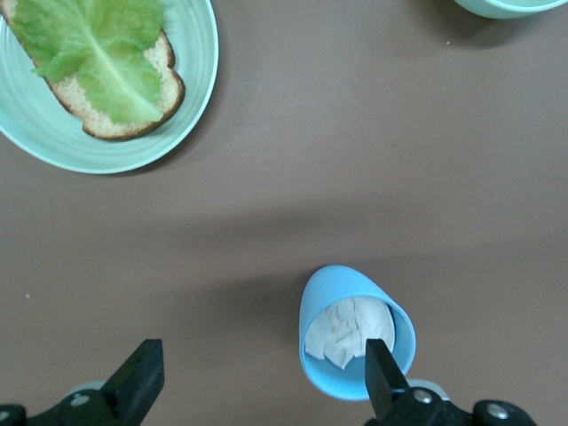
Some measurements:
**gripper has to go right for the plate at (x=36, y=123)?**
No.

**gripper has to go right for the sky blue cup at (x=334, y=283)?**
Yes.

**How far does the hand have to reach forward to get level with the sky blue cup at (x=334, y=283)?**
Approx. 0.106 m.

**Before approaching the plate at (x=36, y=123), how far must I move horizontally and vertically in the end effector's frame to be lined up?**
Left by 0.199 m / up by 0.129 m.

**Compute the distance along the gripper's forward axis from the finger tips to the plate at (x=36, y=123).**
Approx. 0.133 m.

